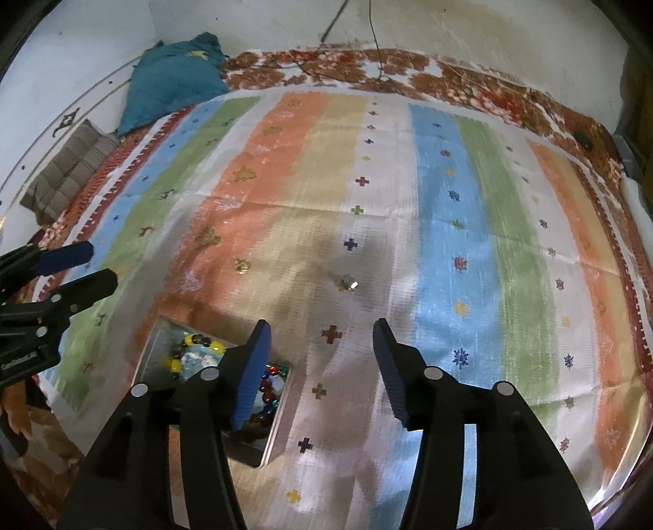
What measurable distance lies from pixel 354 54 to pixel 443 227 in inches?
29.73

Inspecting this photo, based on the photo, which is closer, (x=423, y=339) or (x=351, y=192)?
(x=423, y=339)

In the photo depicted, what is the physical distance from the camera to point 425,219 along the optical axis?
0.312 meters

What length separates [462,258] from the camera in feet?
0.924

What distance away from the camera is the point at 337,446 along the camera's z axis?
0.182 metres

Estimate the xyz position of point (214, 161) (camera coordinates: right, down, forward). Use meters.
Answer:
(-0.207, -0.197, 0.407)

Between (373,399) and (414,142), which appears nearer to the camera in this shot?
(373,399)

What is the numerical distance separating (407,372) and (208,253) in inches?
11.45

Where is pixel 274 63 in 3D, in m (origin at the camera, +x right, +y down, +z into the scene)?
(-0.179, -0.707, 0.647)

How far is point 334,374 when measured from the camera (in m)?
0.222

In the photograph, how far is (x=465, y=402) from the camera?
63 mm

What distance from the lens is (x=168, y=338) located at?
8.26 inches

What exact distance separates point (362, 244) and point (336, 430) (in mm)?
208

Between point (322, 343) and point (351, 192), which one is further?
point (351, 192)

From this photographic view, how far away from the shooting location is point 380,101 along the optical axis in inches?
19.58

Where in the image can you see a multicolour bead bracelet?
(267,387)

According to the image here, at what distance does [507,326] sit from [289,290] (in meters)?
0.261

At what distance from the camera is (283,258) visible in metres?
0.297

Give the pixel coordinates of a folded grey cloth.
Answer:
[69, 171]
